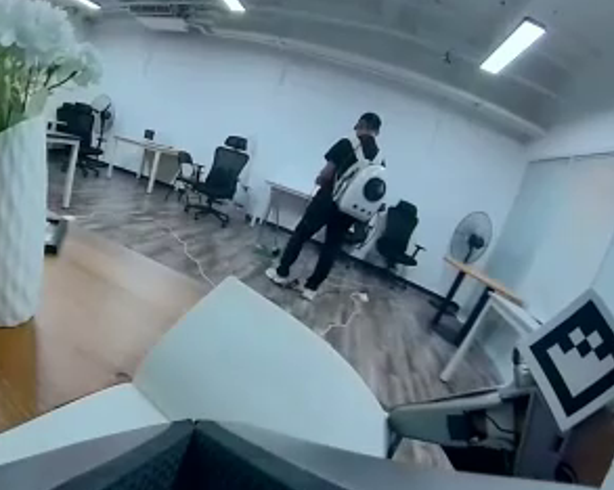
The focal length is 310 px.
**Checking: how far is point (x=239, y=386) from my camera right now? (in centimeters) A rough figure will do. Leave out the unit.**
23

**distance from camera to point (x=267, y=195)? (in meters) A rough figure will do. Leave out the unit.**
4.92

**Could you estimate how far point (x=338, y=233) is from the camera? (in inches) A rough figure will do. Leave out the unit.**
122

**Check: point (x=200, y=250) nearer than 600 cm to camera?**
Yes.

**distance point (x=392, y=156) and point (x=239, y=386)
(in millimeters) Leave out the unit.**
4960

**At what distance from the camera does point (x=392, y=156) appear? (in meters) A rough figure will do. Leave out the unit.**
4.80

